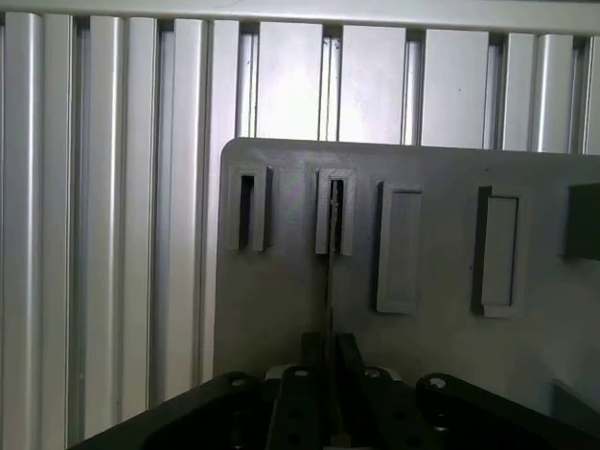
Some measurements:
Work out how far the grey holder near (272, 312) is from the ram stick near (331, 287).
I get 3.0 cm.
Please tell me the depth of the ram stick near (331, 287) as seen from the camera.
I'd say 17.2 cm.
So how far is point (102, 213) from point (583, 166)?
Roughly 22.8 cm in a straight line.
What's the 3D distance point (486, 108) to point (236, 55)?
They're about 12.3 cm apart.
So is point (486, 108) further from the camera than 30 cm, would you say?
nope
